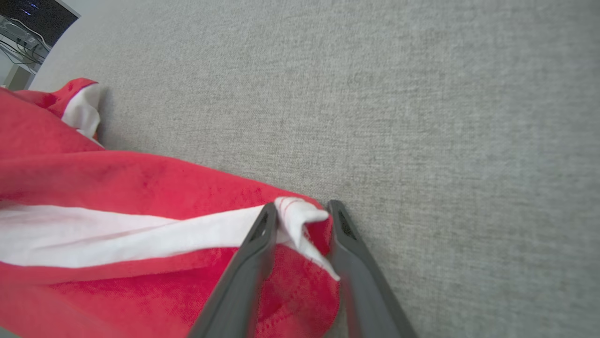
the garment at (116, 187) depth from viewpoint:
13.7 cm
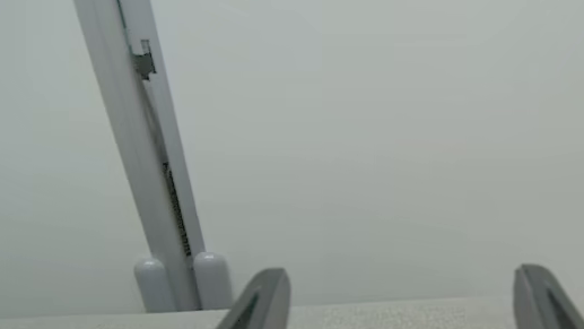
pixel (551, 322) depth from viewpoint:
8.6 cm
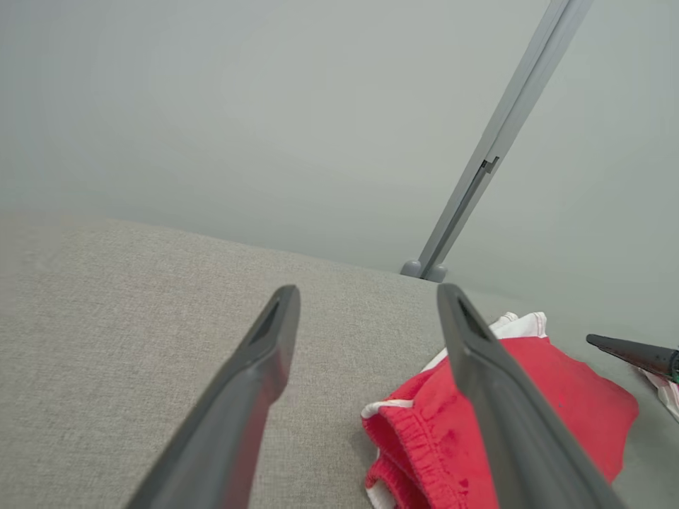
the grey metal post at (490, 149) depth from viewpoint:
65.4 cm
